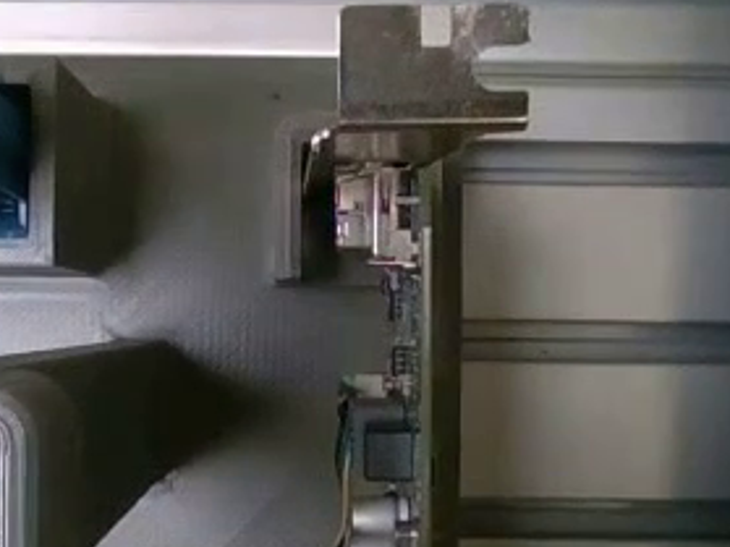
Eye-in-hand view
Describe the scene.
A circuit board with a metal bracket at its top is seen edge-on, running down the middle of the view. Grey moulded fixture parts are on the left, and a pale surface with horizontal grey bars is on the right.

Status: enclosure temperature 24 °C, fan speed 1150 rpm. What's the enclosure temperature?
The enclosure temperature is 24 °C.

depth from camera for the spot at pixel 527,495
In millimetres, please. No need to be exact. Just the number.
230

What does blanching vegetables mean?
Briefly boiling, then cooling in ice water

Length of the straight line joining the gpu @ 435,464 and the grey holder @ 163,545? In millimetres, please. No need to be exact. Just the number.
94

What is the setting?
A grey fixture beside a ribbed pale panel

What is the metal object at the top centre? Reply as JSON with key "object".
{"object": "metal bracket"}

